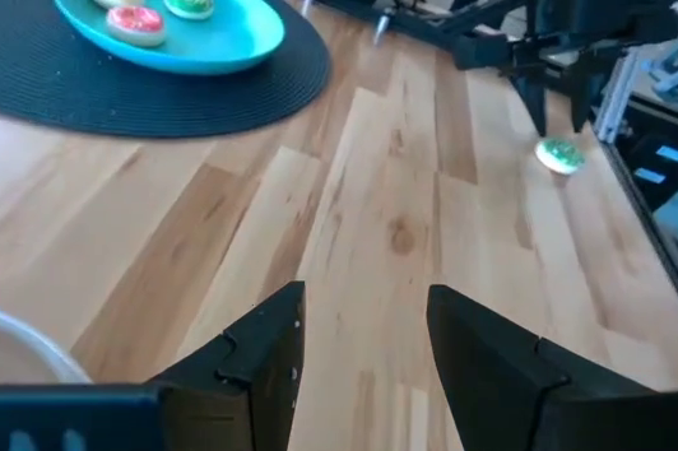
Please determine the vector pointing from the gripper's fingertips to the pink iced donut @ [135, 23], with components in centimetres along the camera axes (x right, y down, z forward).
(-18.6, -20.0, 24.4)
